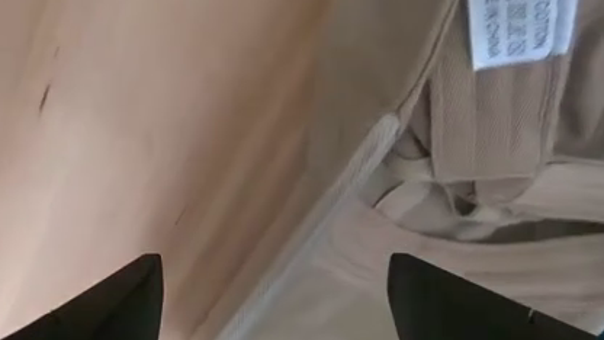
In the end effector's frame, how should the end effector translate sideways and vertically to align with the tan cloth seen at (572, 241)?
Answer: 0.126 metres to the right, then 0.026 metres down.
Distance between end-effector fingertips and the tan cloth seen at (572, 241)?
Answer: About 0.149 metres.
